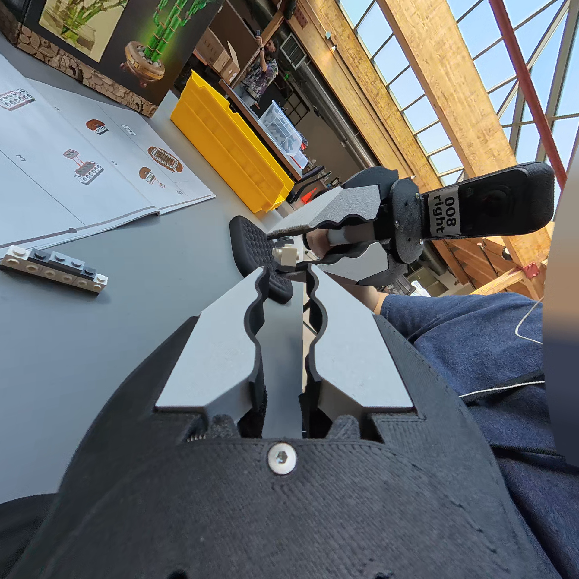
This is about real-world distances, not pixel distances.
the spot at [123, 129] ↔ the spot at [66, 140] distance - 14.9 centimetres
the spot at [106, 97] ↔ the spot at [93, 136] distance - 14.7 centimetres
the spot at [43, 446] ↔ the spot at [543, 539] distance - 30.3 centimetres
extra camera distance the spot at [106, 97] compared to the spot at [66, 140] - 13.8 centimetres
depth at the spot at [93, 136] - 27.7 centimetres
